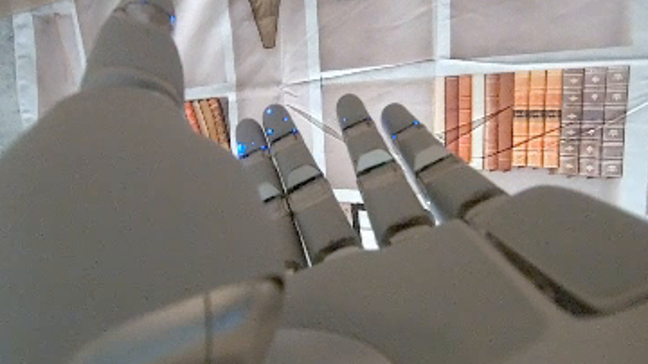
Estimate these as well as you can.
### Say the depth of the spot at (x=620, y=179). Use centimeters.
44.2 cm

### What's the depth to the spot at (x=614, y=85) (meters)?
0.428 m

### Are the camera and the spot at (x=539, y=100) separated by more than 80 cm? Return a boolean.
false

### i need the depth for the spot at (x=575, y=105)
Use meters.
0.444 m

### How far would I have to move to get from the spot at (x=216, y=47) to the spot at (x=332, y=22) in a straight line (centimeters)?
20.1 cm

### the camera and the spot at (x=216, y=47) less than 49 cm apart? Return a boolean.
false

